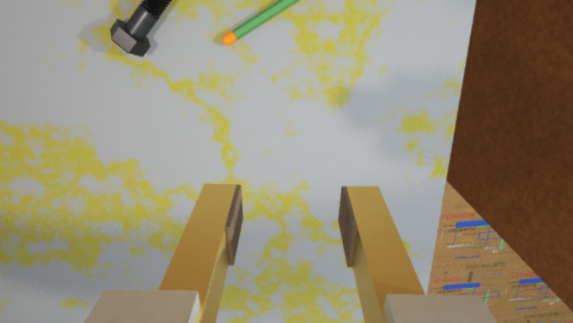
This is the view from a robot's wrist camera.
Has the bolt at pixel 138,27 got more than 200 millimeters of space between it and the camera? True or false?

True.

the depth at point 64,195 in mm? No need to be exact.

The camera is separated from point 64,195 by 407 millimeters.

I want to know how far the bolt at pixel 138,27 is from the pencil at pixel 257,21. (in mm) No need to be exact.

The distance of the bolt at pixel 138,27 from the pencil at pixel 257,21 is about 109 millimeters.

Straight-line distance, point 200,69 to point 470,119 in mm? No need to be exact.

The actual distance between point 200,69 and point 470,119 is close to 819 millimeters.

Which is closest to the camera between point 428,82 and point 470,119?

Depth-wise, of point 428,82 and point 470,119, the nearer is point 428,82.

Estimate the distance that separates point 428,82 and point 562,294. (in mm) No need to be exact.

Straight-line distance, point 428,82 to point 562,294: 580 millimeters.

